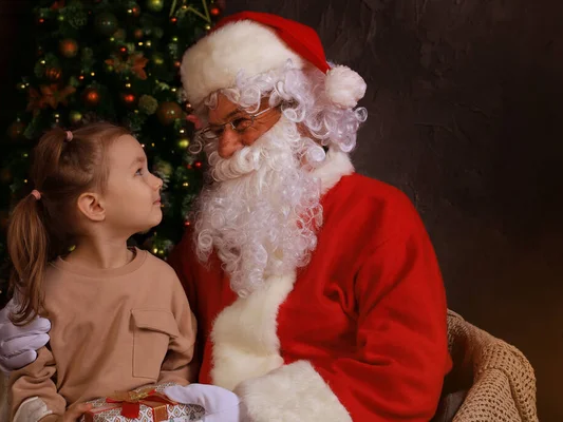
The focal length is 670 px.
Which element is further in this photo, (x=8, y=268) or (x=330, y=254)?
(x=8, y=268)

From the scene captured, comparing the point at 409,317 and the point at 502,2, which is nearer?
the point at 409,317

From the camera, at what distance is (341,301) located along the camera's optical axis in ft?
6.93

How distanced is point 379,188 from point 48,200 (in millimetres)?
1049

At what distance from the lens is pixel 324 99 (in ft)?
7.63

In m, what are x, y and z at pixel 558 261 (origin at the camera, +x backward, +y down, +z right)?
(-3.10, 0.23, 1.27)

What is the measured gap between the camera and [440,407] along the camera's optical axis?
214cm

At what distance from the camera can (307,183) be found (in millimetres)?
2193

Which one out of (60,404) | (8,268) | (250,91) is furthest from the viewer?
(8,268)

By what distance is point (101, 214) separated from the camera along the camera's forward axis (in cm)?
201

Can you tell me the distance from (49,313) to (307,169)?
94 cm

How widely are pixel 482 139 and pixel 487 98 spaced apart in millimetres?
193

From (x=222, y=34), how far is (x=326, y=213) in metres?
0.73

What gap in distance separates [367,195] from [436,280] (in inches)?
13.8

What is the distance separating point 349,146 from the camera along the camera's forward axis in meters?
2.37

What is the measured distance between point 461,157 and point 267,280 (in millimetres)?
1514

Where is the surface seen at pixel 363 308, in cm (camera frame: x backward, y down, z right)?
(-204, 30, 25)

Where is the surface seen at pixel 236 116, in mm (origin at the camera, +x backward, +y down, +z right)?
(-2244, -315, -152)

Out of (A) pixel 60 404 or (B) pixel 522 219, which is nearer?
(A) pixel 60 404

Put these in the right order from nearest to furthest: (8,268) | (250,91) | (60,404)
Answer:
(60,404) < (250,91) < (8,268)

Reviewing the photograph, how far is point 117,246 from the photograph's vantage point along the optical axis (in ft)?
6.74

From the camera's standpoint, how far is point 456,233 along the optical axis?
330cm

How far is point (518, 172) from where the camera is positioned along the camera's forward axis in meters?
3.13
